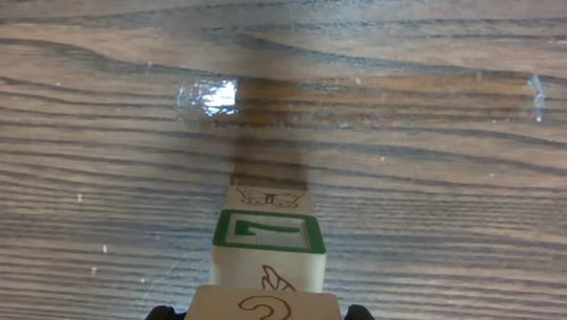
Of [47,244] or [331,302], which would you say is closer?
[331,302]

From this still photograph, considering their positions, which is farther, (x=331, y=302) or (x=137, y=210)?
(x=137, y=210)

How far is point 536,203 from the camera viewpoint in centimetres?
17.9

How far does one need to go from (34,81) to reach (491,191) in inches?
6.84

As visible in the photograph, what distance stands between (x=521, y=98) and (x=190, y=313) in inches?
5.59

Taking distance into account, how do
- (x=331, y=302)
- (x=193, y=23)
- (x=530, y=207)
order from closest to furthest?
(x=331, y=302) → (x=193, y=23) → (x=530, y=207)

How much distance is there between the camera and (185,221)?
0.575ft

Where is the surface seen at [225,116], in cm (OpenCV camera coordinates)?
(-2.2, -1.6, 16.7)

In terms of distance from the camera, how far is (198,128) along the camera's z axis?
0.17 meters

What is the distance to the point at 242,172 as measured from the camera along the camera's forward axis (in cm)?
17.2

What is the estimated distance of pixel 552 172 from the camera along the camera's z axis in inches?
6.97

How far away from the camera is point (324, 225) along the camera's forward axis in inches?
7.02

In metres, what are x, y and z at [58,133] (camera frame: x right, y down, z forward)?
(-0.084, -0.010, 0.166)

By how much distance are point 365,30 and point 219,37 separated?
0.05 meters

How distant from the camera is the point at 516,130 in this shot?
0.568 ft

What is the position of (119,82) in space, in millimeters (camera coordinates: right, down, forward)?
(-60, -28, 163)

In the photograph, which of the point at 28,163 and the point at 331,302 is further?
the point at 28,163

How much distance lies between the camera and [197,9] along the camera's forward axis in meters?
0.16

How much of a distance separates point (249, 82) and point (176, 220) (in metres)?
0.06

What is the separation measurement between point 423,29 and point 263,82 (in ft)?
0.19

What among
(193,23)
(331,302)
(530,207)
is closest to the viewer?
(331,302)

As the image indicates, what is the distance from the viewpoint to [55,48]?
15.9 centimetres

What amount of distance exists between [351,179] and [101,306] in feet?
0.37
